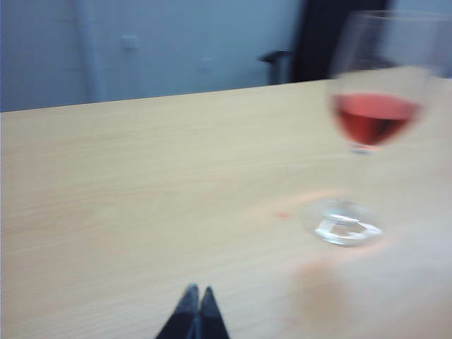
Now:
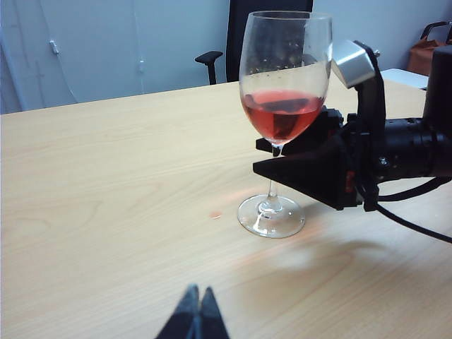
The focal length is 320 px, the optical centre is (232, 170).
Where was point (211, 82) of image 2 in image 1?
[271, 82]
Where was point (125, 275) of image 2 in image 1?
[197, 264]
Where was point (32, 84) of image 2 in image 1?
[105, 76]
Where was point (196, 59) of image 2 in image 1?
[258, 58]
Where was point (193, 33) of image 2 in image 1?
[257, 32]
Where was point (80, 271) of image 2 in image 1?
[156, 255]
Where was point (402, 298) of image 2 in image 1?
out of view
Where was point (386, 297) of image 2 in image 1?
out of view
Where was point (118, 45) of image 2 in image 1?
[185, 43]
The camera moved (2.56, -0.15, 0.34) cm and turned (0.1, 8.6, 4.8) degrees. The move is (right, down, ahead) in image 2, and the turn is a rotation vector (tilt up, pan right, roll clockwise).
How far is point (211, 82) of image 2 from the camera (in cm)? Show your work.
Same point in image 1: (271, 82)
Lens distortion: small
Corrected for the turn = (271, 82) rotated by (-0.1, -8.6, -4.8) degrees = (215, 82)
Disparity in x = 215 - 211 = 4 px, too small to triangulate
Depth by eye ≈ 180.8 cm
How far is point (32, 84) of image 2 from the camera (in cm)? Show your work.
Same point in image 1: (105, 76)
Lens distortion: small
Corrected for the turn = (105, 76) rotated by (-0.1, -8.6, -4.8) degrees = (37, 83)
Disparity in x = 37 - 32 = 5 px, too small to triangulate
Depth by eye ≈ 157.6 cm
